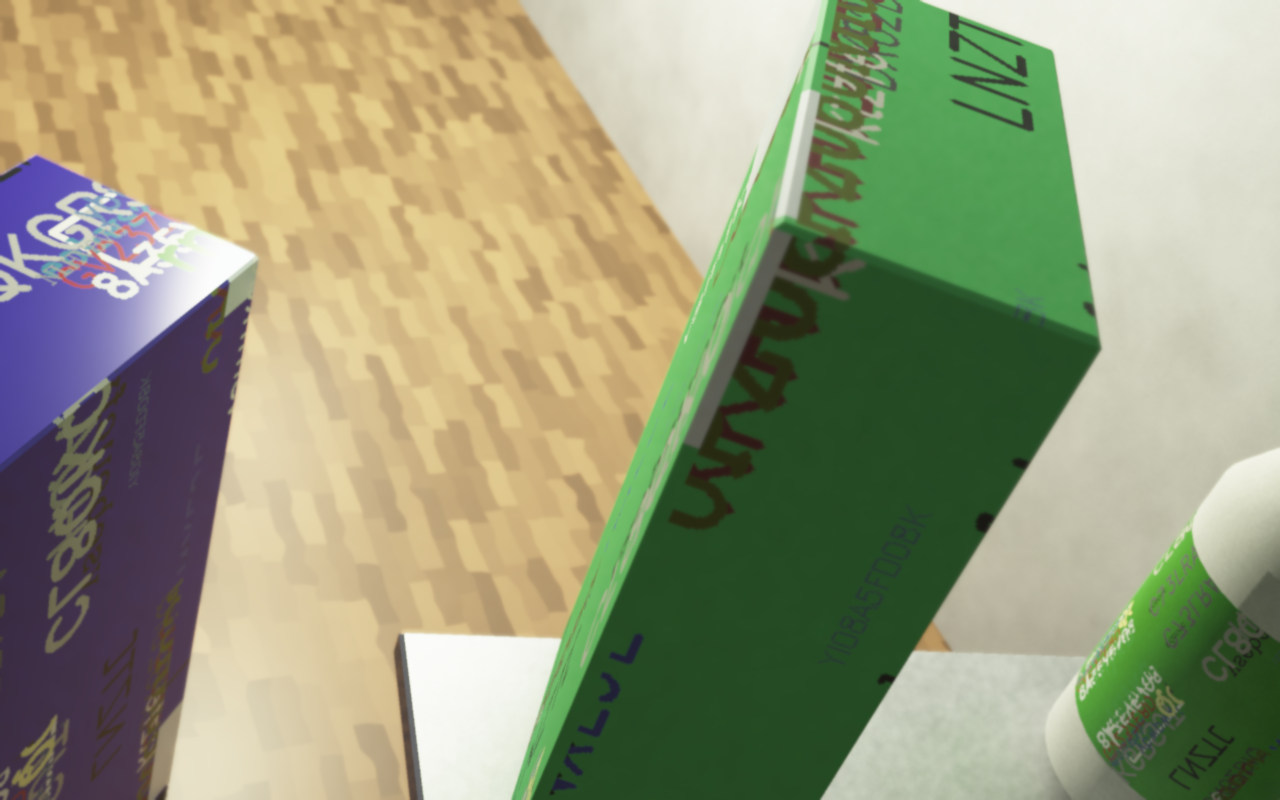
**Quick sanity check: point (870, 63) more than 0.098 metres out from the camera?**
Yes

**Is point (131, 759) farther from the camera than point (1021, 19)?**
No

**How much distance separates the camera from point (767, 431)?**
0.170 metres

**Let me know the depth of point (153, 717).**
0.403 metres

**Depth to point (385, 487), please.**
0.579 metres

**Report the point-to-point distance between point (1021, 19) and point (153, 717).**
0.403 metres

